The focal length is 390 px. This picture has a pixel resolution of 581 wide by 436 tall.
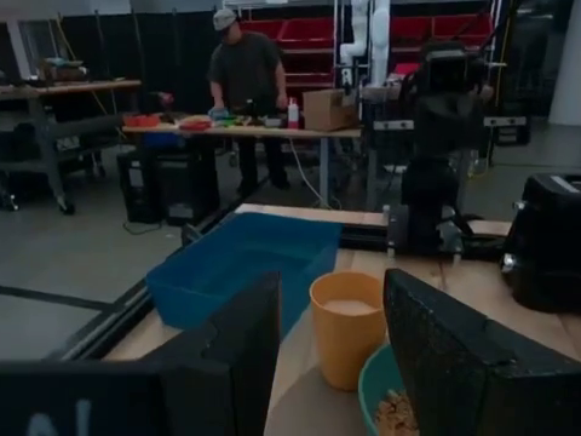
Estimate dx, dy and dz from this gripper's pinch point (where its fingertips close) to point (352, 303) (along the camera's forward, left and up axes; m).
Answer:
(0.289, -0.050, -0.067)

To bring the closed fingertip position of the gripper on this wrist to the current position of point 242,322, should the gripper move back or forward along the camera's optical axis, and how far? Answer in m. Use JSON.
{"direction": "back", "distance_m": 0.036}

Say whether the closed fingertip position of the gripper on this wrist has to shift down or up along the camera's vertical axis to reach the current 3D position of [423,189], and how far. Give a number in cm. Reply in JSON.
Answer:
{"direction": "up", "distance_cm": 6.5}

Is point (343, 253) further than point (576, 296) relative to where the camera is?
Yes

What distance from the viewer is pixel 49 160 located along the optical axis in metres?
3.37

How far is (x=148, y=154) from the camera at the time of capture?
9.991ft

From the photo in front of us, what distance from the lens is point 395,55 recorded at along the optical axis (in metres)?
3.89

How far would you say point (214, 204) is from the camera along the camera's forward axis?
337.8 centimetres

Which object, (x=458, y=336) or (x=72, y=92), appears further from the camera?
(x=72, y=92)

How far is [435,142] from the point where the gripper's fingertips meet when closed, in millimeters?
379

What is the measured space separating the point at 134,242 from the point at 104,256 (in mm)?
237

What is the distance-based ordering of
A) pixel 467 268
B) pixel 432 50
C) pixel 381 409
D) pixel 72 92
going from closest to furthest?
pixel 381 409
pixel 432 50
pixel 467 268
pixel 72 92

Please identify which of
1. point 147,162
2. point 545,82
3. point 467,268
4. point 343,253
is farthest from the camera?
point 545,82

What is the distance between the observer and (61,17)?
14.786 feet

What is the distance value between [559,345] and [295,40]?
163.50 inches

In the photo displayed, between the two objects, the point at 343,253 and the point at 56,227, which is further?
the point at 56,227

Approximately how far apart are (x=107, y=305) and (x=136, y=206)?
4.222 feet

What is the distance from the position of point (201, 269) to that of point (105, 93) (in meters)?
3.98

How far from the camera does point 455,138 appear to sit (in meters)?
0.43

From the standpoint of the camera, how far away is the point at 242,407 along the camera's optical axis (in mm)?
64

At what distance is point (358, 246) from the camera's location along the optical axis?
0.70 metres

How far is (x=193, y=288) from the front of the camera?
22.92 inches

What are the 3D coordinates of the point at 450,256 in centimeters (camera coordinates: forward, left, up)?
(64.8, -27.0, -6.4)

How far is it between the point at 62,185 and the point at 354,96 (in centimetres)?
258.3

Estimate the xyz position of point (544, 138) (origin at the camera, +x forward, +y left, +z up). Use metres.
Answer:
(5.003, -3.329, 1.041)

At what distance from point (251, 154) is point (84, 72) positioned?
1947 mm

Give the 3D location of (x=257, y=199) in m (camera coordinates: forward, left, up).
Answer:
(3.542, 0.296, 0.167)
